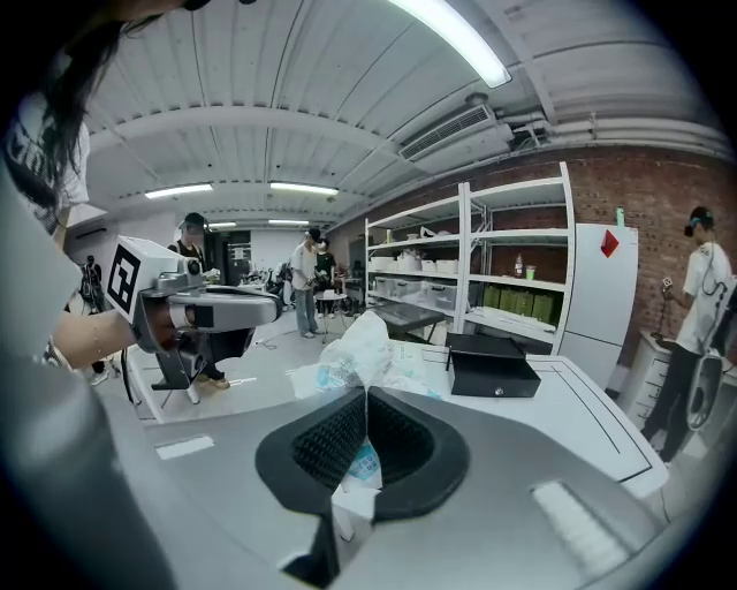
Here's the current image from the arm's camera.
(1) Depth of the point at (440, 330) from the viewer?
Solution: 2.03 meters
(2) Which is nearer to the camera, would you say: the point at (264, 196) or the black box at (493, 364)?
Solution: the black box at (493, 364)
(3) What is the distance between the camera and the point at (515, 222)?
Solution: 1.64 meters
